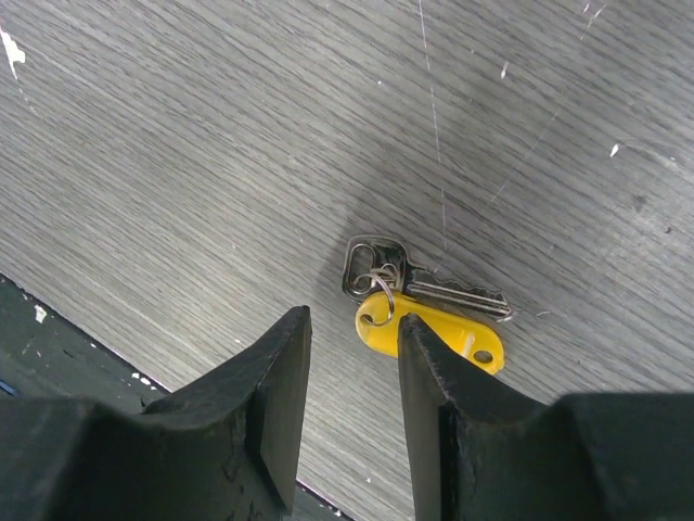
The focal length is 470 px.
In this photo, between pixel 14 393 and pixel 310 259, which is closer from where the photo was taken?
pixel 310 259

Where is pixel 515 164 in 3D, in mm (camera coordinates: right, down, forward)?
(46, -26, 126)

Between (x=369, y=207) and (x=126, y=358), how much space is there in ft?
0.440

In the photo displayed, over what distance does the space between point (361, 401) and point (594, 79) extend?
12.6 centimetres

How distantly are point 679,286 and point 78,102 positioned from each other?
0.199m

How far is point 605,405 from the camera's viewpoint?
0.112ft

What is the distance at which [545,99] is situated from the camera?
0.387ft

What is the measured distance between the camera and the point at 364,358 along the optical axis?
16.5 centimetres

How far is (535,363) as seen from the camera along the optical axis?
14.5cm

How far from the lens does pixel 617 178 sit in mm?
119

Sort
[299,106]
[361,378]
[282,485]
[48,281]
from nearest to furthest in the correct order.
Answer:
[282,485] < [299,106] < [361,378] < [48,281]

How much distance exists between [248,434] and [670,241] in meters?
0.116

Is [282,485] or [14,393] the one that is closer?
[282,485]

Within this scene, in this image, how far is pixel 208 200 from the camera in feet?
0.534

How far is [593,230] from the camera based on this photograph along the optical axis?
0.411 feet

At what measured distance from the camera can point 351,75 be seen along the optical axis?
0.132 meters

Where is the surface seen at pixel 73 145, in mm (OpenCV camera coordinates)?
(-100, -42, 174)

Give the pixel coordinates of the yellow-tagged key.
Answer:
(428, 315)
